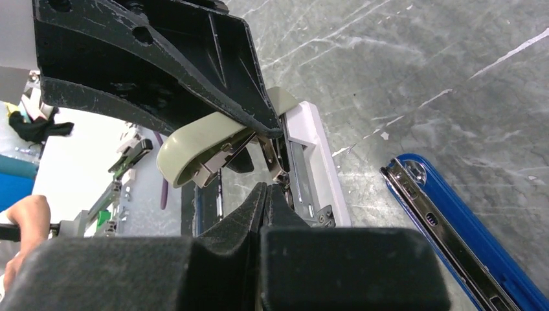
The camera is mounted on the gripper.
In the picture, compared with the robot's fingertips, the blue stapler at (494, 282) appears lower.
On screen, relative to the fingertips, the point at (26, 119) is higher.
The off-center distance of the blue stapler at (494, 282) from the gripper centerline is 12.4 centimeters right.
